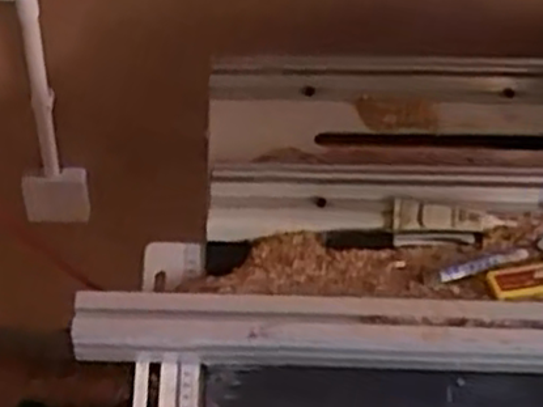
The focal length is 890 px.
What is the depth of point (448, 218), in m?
0.762
